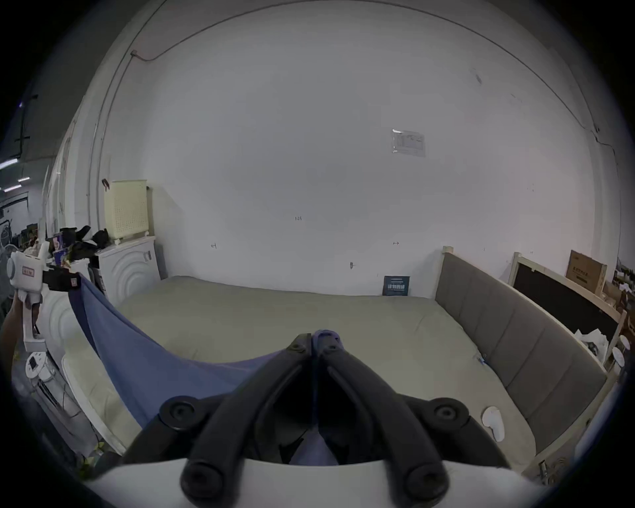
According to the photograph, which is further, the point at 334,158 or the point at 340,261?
the point at 340,261

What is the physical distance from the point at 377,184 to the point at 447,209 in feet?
1.62

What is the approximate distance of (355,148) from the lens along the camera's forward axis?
981 millimetres

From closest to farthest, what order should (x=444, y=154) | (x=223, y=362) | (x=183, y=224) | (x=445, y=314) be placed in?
(x=223, y=362) < (x=445, y=314) < (x=444, y=154) < (x=183, y=224)

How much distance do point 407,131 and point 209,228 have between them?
147.8 centimetres

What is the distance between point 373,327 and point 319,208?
2.358ft

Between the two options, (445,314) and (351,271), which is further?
(351,271)

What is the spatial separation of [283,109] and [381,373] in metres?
1.46

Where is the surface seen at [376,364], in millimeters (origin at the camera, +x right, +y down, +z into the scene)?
(212, 399, 585)

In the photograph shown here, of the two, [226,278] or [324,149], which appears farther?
[226,278]

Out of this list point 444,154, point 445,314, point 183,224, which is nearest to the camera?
point 445,314

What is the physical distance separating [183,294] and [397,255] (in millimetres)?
1405

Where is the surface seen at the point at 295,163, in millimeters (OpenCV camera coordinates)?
(-133, -547, 1043)

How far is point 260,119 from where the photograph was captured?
0.99 metres

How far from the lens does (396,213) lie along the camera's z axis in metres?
1.05

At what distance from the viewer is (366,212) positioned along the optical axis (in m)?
1.07

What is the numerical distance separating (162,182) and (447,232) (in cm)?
221.8

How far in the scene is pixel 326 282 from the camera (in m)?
1.20

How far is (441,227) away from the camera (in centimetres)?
102.7

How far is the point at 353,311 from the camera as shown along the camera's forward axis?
0.97m

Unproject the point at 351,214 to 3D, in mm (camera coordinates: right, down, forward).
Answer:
(201, -236, 1082)

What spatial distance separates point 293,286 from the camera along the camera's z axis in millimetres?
1236

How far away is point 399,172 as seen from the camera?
0.98m
